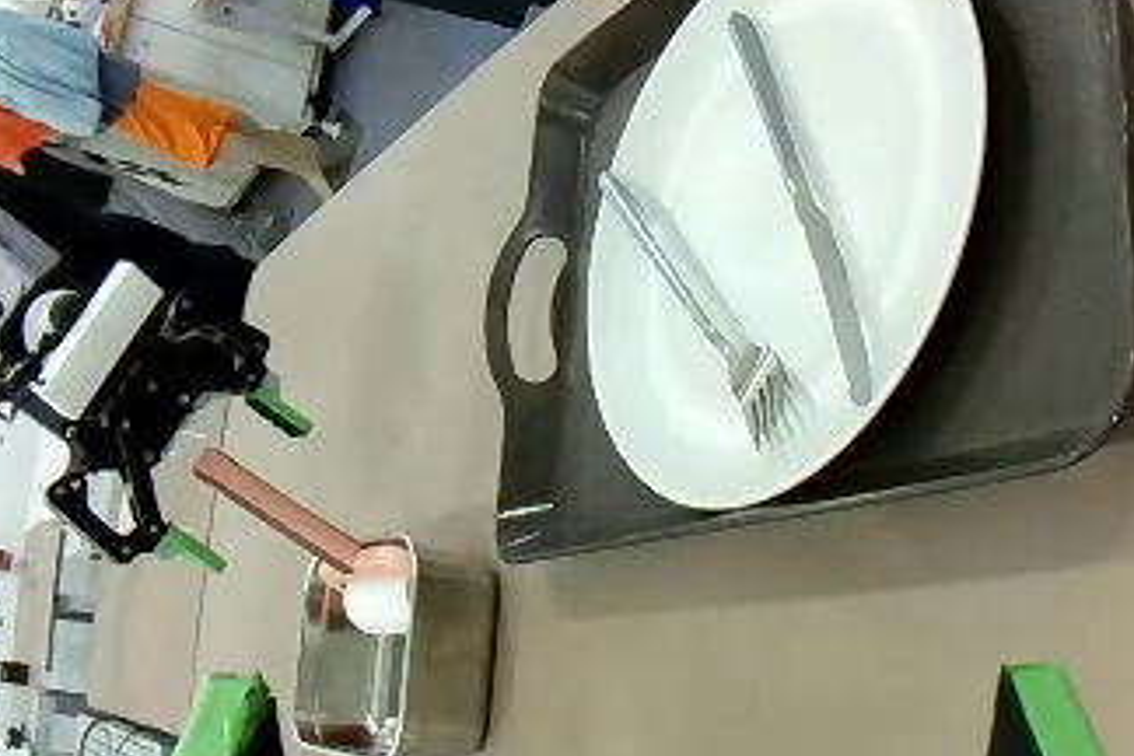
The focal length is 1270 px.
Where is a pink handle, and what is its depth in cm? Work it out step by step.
Position in the image: (330, 544)
Opposite edges: (198, 459), (354, 559)
Span in pixels = √((354 − 198)² + (559 − 459)²) = 185 px
Physical span ≈ 10.6 cm
Depth = focal length × physical span ÷ span in pixels = 1270 × 10.6 ÷ 185 = 72.8 cm
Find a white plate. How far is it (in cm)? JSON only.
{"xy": [859, 8], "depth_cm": 50.4}
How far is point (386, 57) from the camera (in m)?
4.319
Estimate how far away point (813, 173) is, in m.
0.508
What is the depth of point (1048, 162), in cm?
41.7
